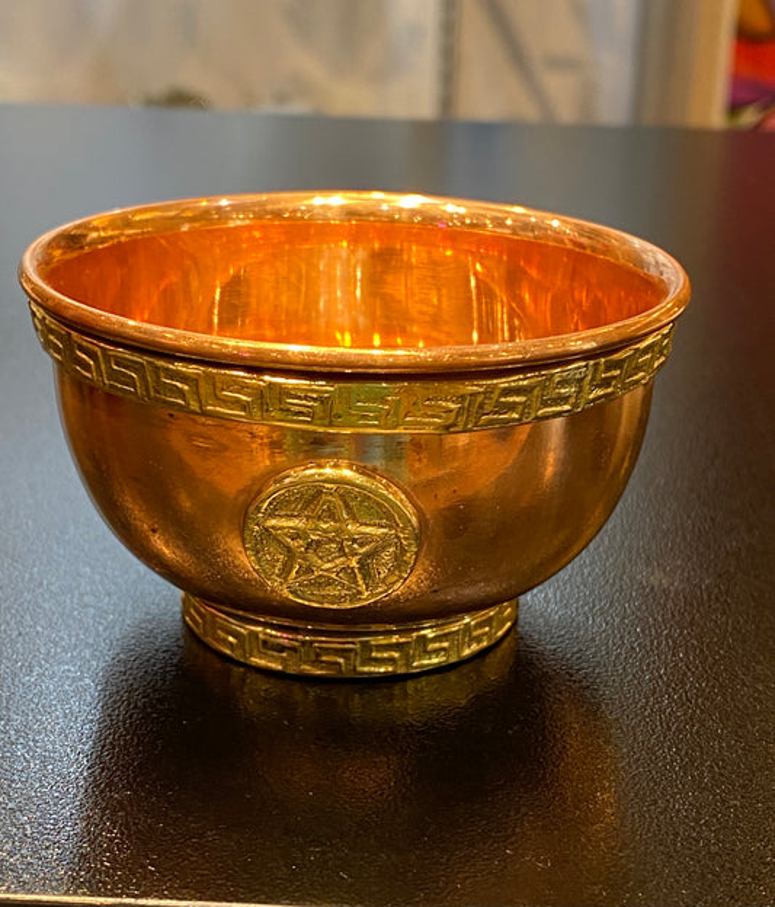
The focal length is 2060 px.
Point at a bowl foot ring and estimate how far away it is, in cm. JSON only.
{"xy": [346, 644], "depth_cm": 24.6}
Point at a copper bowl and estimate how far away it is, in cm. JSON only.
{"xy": [352, 407], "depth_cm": 21.6}
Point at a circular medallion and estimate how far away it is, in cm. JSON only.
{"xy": [332, 535], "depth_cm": 22.3}
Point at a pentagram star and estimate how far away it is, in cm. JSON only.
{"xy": [332, 547], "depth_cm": 22.4}
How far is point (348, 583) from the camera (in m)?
0.23
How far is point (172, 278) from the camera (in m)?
0.29
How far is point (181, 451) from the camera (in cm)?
22.5
